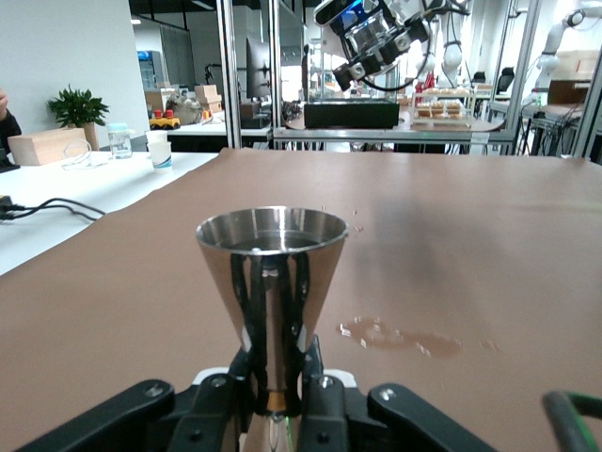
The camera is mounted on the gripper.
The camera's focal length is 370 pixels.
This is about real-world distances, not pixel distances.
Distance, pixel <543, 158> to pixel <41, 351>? 1.350 metres
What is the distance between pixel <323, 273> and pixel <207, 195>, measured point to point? 0.768 metres
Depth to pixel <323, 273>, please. 0.111 metres
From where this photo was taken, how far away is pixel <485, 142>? 1.764 metres
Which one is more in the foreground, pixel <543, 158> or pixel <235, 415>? pixel <235, 415>
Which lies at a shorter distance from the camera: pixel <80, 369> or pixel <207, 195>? pixel <80, 369>
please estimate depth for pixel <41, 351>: 0.360 metres
